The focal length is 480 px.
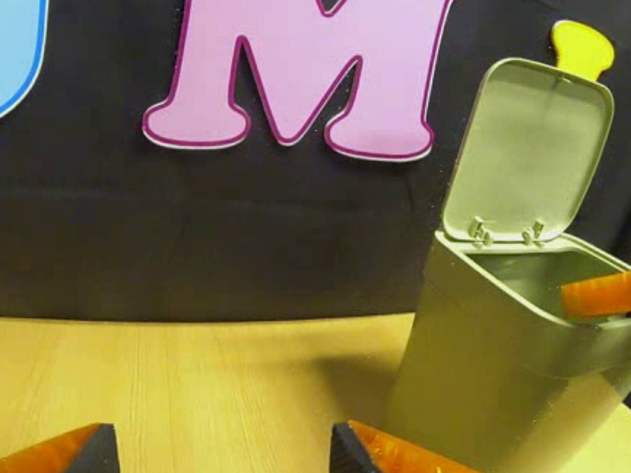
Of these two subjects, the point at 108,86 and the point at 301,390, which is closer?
the point at 108,86

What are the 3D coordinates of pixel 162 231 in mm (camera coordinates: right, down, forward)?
(-184, -7, 543)

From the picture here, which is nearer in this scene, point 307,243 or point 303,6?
point 303,6

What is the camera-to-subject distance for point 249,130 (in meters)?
0.51

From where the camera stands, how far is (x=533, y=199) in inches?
18.75

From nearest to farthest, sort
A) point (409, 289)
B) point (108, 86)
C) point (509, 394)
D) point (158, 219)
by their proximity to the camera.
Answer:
1. point (509, 394)
2. point (108, 86)
3. point (158, 219)
4. point (409, 289)

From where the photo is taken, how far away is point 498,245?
1.593ft

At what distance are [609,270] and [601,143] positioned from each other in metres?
0.16

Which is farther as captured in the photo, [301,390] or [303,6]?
[301,390]

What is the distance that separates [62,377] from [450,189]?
517 mm

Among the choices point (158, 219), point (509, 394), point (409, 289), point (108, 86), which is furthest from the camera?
point (409, 289)

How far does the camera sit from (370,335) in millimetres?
736

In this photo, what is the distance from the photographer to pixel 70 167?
0.46 metres

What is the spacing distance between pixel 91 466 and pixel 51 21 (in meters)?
0.44

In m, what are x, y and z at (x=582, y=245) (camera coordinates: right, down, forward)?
(0.313, 0.014, 0.482)

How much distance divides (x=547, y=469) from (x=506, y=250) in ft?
0.90

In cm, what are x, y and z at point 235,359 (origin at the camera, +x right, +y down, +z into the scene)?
(-10.5, 19.5, 62.0)

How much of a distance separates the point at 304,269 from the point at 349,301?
0.349ft

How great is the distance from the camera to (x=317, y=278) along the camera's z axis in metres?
0.66

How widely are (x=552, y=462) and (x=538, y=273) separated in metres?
0.25

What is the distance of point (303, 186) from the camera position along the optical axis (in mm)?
574

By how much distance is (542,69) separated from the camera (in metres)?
0.39

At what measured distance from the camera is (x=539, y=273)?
0.53m
